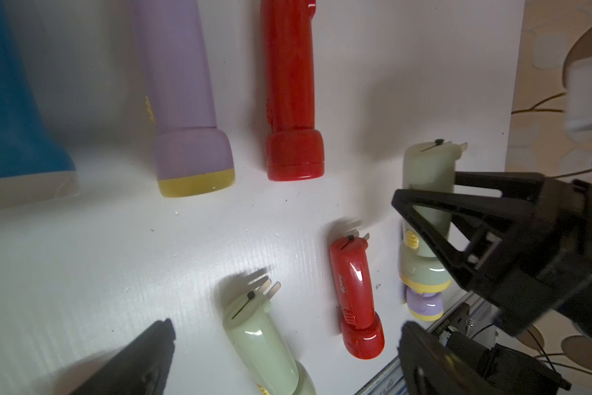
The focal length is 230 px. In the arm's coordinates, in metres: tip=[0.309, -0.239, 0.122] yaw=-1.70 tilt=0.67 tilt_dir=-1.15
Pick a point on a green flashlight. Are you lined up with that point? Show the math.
Green flashlight: at (427, 167)
Going straight down, the gripper lands at: (211, 255)
Error right in the image ≈ 0.157 m
Error up in the image ≈ 0.063 m
Image right, in the arm's axes = (cos(yaw), sin(yaw)) = (cos(-1.70), sin(-1.70)) = (-0.129, -0.992)
Image up, in the arm's axes = (-sin(yaw), cos(yaw)) = (0.992, -0.129)
Move = error right · image right + error up · image up = 0.157 · (-0.129, -0.992) + 0.063 · (0.992, -0.129) = (0.042, -0.164) m
Target = tip + move = (0.309, -0.239) + (0.042, -0.164) = (0.351, -0.403) m
Length of the move = √(0.042² + (-0.164)²) = 0.169 m
Lined up (within 0.02 m)? 0.169 ≥ 0.02, so no
